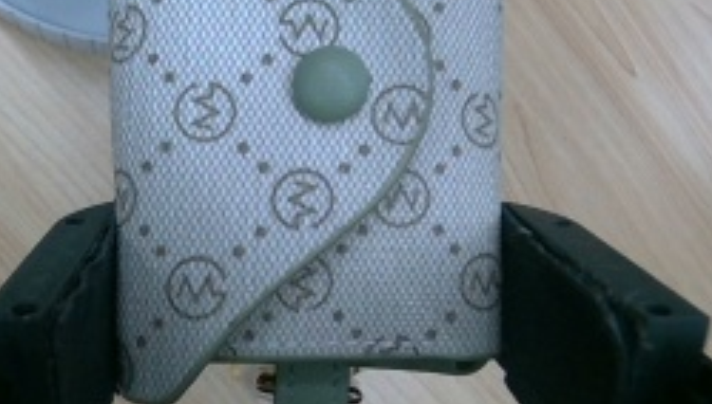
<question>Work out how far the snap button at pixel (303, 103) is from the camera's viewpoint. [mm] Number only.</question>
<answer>83</answer>
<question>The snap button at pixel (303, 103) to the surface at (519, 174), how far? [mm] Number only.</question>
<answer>214</answer>
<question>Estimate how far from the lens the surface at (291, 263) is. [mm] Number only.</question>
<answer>84</answer>
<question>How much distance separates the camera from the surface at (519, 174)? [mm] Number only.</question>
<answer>283</answer>
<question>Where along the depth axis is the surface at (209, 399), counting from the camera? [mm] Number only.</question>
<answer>234</answer>
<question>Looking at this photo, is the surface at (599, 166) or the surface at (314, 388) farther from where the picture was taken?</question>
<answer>surface at (599, 166)</answer>
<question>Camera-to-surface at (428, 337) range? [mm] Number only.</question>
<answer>89</answer>
